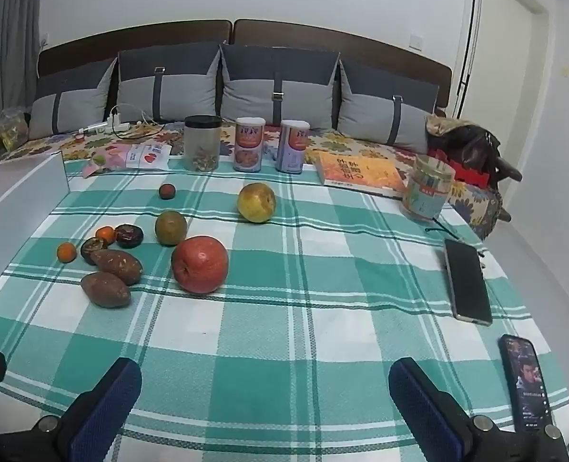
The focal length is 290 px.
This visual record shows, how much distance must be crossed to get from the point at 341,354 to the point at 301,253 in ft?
0.570

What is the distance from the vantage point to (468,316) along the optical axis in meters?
0.353

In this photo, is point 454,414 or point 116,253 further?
point 116,253

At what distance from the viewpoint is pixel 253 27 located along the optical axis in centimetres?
129.2

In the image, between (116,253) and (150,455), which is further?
(116,253)

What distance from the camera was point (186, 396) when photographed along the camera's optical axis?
0.225 m

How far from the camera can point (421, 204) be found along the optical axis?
556 millimetres

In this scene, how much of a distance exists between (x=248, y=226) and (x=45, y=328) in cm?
33.5

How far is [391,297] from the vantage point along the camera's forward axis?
37.4 centimetres

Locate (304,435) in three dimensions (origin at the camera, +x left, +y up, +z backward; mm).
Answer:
(-21, -175, -210)

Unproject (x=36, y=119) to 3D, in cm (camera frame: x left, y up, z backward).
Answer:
(137.2, 71.6, -114.2)

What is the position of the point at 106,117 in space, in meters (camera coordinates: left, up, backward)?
(0.936, 0.660, -1.306)

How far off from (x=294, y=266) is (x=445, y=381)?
0.249 meters

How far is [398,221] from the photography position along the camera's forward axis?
0.564m

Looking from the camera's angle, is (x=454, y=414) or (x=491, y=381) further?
(x=491, y=381)

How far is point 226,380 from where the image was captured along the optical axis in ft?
0.810

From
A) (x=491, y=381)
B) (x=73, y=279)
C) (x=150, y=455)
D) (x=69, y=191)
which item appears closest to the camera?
(x=150, y=455)

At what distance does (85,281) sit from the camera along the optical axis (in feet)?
0.955

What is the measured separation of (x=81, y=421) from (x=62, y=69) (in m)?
2.057

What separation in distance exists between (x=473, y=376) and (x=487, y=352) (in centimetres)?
5.8

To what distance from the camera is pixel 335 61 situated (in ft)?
4.346

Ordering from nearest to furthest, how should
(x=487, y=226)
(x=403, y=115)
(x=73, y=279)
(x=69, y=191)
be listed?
1. (x=73, y=279)
2. (x=69, y=191)
3. (x=487, y=226)
4. (x=403, y=115)

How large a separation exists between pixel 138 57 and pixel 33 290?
141.6cm
